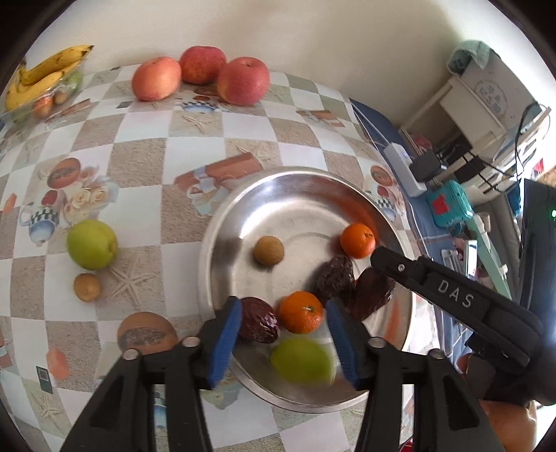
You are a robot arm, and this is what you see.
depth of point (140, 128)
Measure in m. About 0.18 meters.
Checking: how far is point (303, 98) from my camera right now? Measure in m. About 0.33 meters.
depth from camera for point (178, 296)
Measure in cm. About 15 centimeters.
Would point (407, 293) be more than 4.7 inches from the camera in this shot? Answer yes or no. Yes.
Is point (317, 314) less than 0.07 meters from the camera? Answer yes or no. No.
